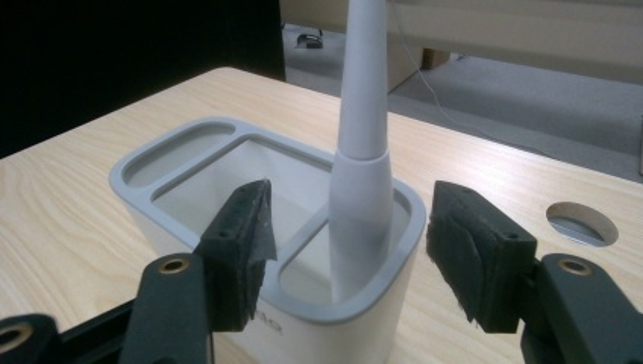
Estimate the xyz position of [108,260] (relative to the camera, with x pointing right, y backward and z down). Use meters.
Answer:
(-0.171, -0.264, 0.063)

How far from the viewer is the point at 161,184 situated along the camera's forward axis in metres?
0.15

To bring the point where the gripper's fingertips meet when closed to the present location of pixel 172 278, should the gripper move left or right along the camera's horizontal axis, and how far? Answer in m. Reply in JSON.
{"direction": "left", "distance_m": 0.036}

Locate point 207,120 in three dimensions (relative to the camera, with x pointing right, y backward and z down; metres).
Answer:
(-0.069, -0.200, -0.037)

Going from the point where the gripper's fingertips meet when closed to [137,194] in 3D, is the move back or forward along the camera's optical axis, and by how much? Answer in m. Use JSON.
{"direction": "forward", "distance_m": 0.037}

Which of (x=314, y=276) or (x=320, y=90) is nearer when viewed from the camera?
(x=314, y=276)

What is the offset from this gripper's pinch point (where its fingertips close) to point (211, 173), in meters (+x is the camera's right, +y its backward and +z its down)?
(-0.073, -0.082, -0.011)

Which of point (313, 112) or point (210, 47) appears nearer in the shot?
point (313, 112)

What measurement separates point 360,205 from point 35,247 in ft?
1.02

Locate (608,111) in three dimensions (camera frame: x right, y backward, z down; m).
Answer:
(1.414, -1.607, -0.346)

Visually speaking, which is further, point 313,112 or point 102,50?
point 102,50

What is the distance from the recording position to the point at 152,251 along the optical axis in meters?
0.27

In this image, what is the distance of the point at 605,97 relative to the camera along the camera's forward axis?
170.8 centimetres

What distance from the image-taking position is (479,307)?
0.07m

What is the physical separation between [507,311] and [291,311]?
6.0 cm

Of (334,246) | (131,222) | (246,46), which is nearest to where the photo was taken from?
(334,246)

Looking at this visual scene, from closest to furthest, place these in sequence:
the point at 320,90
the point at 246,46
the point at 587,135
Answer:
the point at 246,46, the point at 587,135, the point at 320,90

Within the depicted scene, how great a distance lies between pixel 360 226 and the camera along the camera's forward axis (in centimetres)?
11.5

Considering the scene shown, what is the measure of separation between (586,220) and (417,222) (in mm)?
251

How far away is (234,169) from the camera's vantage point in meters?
0.21

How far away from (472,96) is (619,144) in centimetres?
67.0

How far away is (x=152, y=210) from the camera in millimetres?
142

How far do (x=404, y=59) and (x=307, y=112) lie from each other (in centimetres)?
156.6

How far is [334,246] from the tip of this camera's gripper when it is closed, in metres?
0.03

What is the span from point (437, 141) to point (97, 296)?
34.7 cm

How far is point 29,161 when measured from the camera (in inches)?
14.90

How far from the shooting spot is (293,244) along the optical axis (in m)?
0.12
